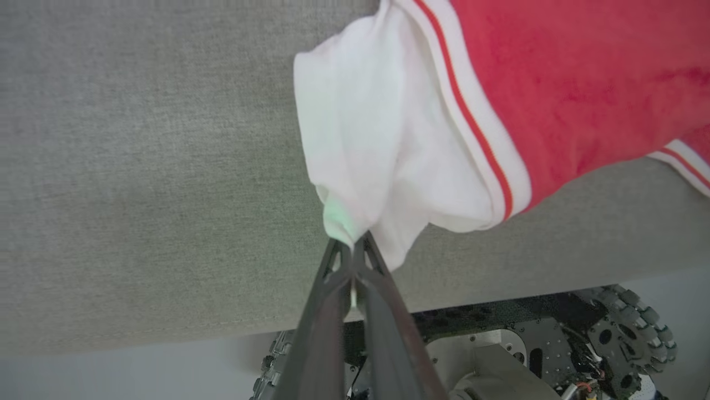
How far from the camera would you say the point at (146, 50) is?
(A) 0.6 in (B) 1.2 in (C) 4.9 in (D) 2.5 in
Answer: C
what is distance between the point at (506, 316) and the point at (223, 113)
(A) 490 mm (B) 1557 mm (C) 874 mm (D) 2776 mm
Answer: A
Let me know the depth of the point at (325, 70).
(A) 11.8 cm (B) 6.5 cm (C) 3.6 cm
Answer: A
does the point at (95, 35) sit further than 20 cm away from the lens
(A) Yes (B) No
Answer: B
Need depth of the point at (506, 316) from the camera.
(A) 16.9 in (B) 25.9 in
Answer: A
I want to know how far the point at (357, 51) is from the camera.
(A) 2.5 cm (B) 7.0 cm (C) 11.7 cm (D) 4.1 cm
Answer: C
